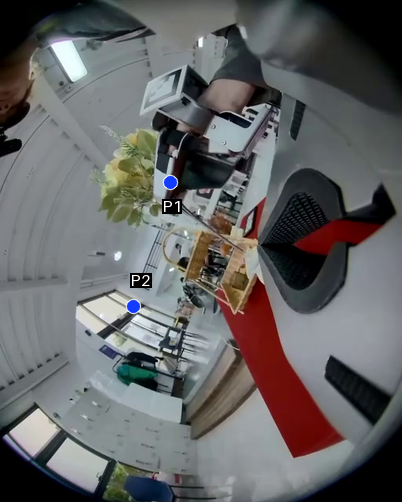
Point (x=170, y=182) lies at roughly 0.5 ft from the camera.
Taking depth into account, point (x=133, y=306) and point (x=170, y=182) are 20.3 ft apart.
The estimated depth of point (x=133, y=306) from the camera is 15.5 ft.
